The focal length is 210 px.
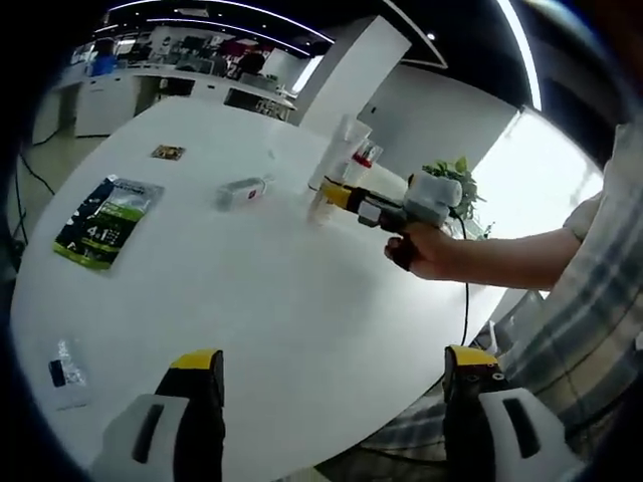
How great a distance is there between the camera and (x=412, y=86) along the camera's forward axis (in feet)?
7.594

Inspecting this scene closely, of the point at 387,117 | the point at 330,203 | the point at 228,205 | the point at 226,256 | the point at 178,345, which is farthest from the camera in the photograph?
the point at 387,117

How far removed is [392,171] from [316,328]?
289.3 centimetres

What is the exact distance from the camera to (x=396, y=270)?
403 mm

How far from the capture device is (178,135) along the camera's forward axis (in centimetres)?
34.2

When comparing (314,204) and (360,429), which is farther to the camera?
(314,204)

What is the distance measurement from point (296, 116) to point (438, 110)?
6.271 ft

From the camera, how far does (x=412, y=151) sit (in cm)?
245.5

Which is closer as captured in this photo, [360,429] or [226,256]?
[360,429]

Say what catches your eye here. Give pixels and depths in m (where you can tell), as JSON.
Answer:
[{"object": "small packet", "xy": [65, 367]}, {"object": "counter", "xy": [251, 291], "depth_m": 0.208}, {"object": "green sachet", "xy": [100, 209]}, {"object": "small white bottle", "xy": [241, 191], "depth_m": 0.276}]

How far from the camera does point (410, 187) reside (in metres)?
0.282

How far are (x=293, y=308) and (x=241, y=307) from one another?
0.188 feet

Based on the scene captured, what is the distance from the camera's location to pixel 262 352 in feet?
0.552

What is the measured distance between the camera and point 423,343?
0.951 ft

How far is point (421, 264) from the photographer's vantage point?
29.9cm

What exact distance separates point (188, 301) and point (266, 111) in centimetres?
325.5

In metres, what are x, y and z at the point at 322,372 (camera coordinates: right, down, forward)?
(-0.009, 0.114, 0.183)

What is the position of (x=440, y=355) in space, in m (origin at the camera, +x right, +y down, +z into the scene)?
(0.182, 0.168, 0.289)
